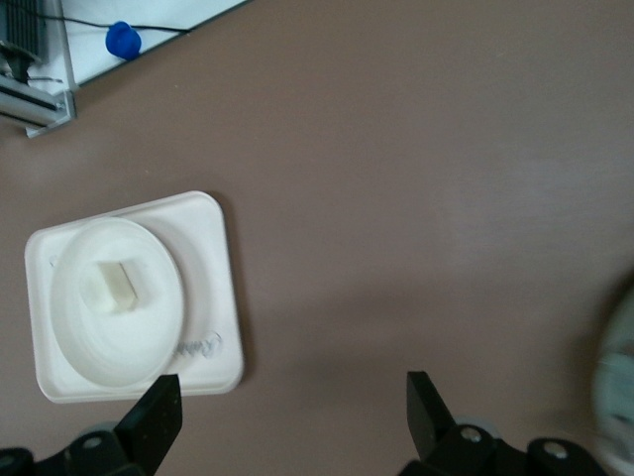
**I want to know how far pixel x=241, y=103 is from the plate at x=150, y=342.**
29.4 cm

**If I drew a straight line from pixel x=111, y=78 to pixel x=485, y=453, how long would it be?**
55.9 cm

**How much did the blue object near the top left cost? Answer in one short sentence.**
I can't tell its price from the photo.

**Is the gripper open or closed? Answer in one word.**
Open

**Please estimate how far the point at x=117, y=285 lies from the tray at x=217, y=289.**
13.8 cm

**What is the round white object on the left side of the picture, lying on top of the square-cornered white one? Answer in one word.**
Plate

